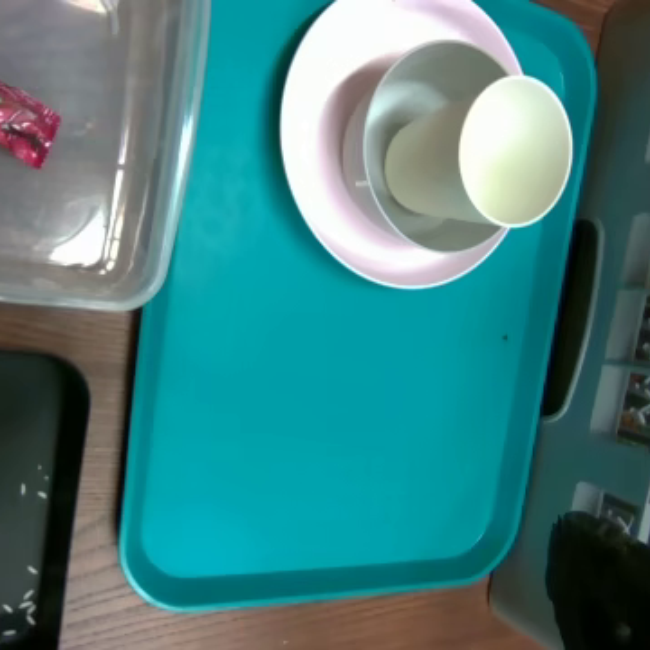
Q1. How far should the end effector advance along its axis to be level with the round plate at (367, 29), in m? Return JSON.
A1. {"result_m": 0.328}

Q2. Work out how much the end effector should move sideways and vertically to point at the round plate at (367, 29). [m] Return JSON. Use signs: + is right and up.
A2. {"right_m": 0.058, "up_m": 0.078}

